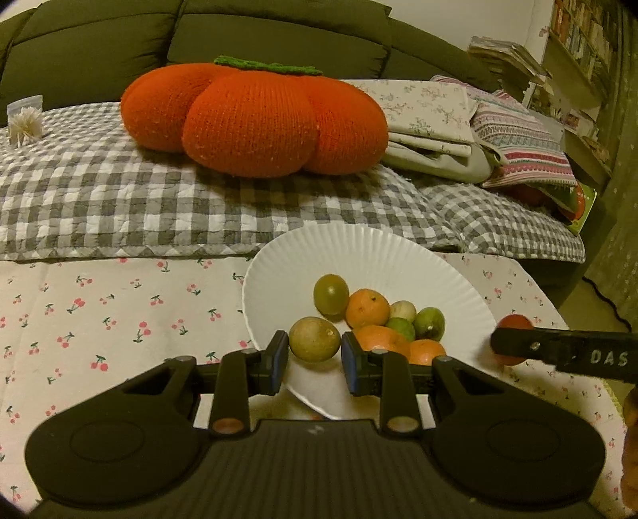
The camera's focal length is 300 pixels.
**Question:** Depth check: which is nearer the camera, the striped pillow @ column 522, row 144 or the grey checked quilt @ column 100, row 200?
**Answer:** The grey checked quilt is nearer.

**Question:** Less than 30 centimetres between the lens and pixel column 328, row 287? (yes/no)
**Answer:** yes

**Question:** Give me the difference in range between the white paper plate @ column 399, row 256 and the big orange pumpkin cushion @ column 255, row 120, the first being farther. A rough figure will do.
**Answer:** Just about 6 centimetres.

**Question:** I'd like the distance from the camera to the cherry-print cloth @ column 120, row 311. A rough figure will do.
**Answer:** Somewhere near 20 centimetres.

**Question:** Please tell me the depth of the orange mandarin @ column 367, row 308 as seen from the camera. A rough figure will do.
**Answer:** Close to 23 centimetres.

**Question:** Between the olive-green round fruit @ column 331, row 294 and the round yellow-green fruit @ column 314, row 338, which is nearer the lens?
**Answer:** Pretty sure it's the round yellow-green fruit.

